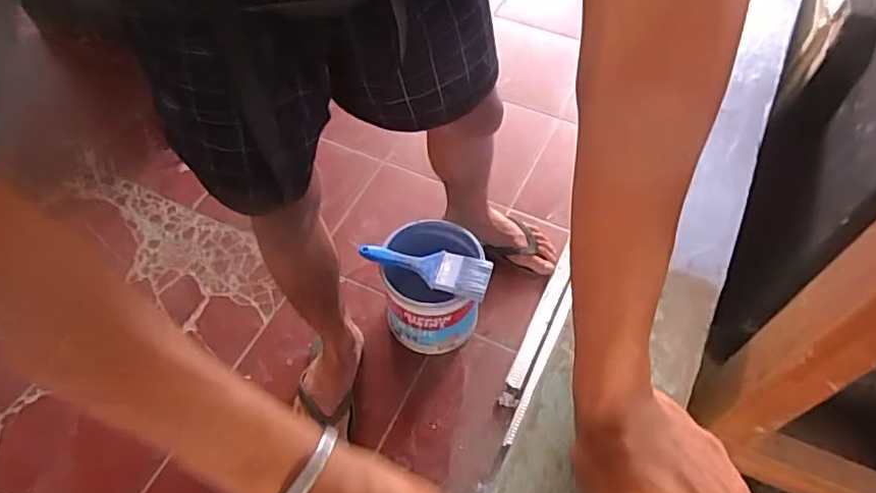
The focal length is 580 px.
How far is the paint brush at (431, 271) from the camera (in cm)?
97.8
